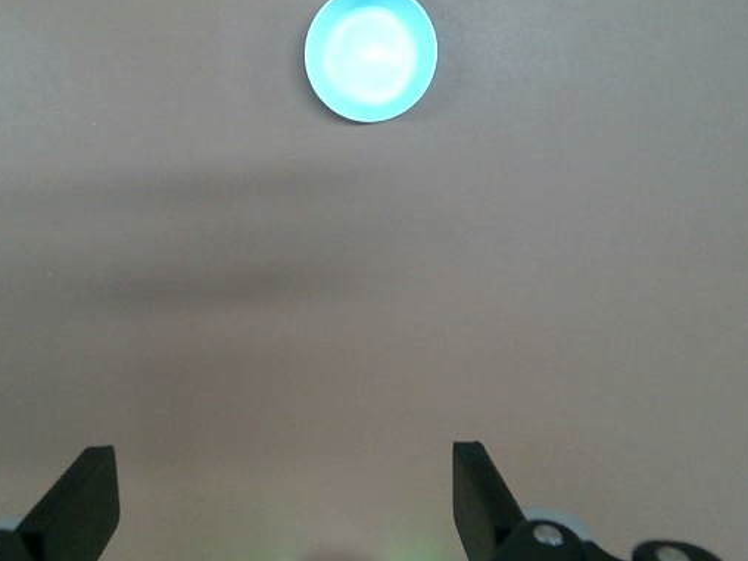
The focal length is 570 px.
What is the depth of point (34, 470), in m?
0.679
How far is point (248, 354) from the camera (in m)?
0.634
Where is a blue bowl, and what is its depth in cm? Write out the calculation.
Position in the image: (370, 52)
Edges: (305, 53), (436, 53)
Apparent size = 436 − 305 = 131 px
Actual size ≈ 12.5 cm
Distance = focal length × actual size ÷ apparent size = 570 × 12.5 ÷ 131 = 54.4 cm
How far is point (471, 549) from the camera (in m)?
0.130
